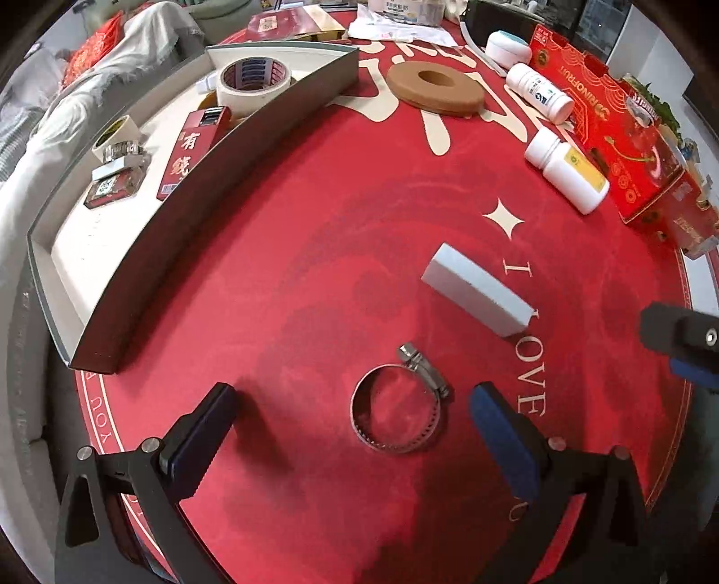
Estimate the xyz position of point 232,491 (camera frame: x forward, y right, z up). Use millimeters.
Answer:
(98, -55, -85)

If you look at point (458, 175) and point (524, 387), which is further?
point (458, 175)

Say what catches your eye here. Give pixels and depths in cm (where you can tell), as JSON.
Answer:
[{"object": "grey-walled tray", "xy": [216, 180], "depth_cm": 12.4}, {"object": "red round mat", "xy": [315, 252], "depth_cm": 13.0}, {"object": "brown ring", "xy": [436, 90]}, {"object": "metal hose clamp", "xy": [425, 371], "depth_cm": 10.9}, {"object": "tape roll", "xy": [252, 86], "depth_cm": 15.2}, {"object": "red gift box", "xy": [629, 148]}]

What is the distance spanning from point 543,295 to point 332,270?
11.3cm

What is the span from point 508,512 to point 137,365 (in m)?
0.207

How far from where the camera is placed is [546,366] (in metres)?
0.113

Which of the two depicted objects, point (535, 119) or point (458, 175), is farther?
point (535, 119)

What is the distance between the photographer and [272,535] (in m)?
0.091

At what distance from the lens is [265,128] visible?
13.2 centimetres

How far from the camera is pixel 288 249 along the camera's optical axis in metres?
0.131

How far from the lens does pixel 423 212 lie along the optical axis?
0.450 feet

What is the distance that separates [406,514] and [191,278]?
155mm

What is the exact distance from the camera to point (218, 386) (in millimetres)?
101

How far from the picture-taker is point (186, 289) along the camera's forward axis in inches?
4.93

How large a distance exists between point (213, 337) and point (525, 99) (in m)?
0.350

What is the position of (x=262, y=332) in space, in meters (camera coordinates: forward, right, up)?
(0.119, -0.041, -0.011)

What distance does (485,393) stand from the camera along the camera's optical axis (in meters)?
0.095
